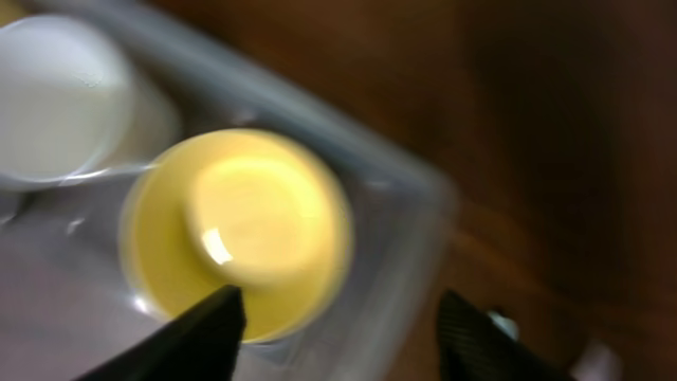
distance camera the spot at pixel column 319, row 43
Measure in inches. 9.9
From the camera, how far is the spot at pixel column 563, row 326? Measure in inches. 10.9
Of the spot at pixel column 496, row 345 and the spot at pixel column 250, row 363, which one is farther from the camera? spot at pixel column 250, row 363
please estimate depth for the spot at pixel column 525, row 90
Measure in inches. 10.5
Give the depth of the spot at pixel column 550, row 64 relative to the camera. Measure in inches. 10.5
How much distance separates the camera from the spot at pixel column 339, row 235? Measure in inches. 7.6
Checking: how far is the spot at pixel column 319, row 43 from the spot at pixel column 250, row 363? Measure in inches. 9.6
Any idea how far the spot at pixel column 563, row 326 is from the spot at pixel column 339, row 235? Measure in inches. 8.6
